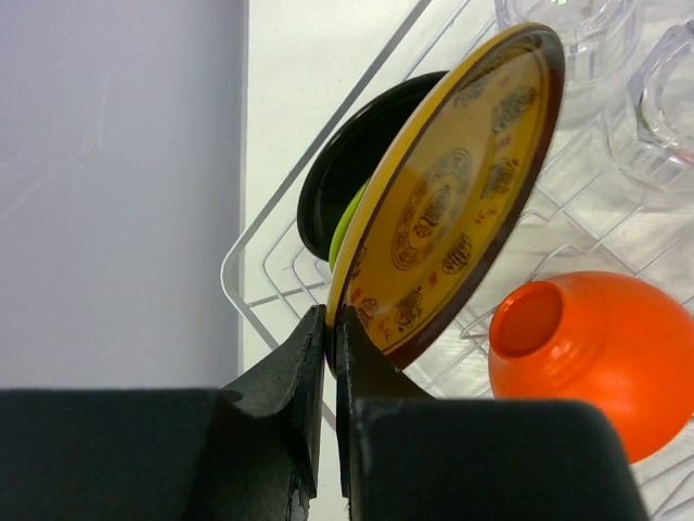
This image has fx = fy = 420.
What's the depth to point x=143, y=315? 38.4 cm
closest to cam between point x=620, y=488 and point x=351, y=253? Point x=620, y=488
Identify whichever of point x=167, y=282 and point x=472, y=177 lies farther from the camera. Point x=167, y=282
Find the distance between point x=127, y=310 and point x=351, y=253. 32.0 cm
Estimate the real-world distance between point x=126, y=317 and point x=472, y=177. 32.1 cm
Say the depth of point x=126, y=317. 36.8 cm
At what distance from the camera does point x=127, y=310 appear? 36.9 cm
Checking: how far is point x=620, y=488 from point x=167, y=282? 42.3 cm
